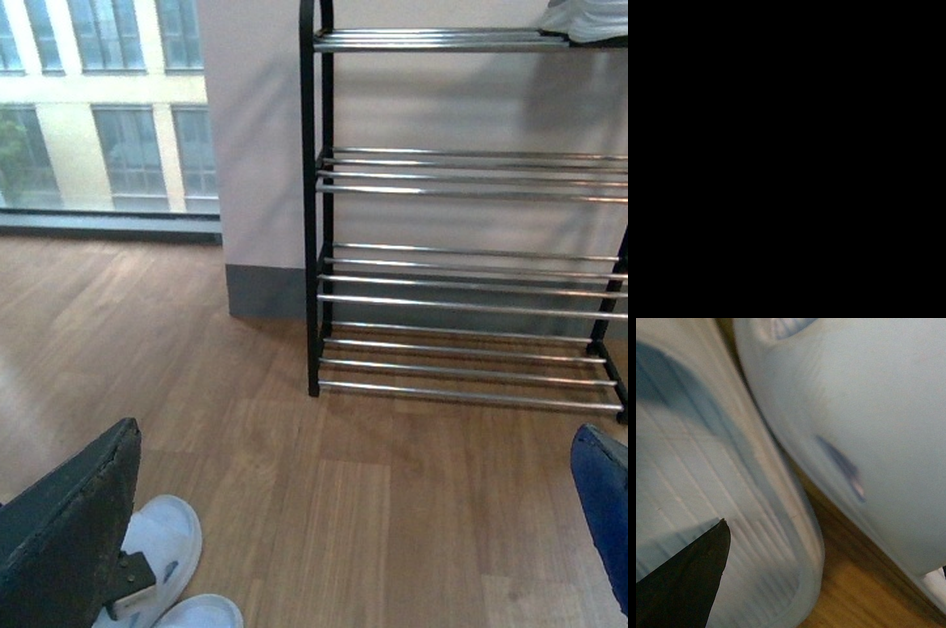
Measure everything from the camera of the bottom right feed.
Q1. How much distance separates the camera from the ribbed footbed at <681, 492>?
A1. Approximately 10.3 centimeters

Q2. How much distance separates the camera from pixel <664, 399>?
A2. Approximately 9.3 centimeters

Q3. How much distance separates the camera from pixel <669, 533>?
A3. Approximately 10.6 centimeters

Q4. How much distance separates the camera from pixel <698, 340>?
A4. Approximately 7.9 centimeters

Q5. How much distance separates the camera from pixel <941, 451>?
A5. Approximately 6.1 centimeters

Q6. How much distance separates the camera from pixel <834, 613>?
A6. Approximately 13.8 centimeters

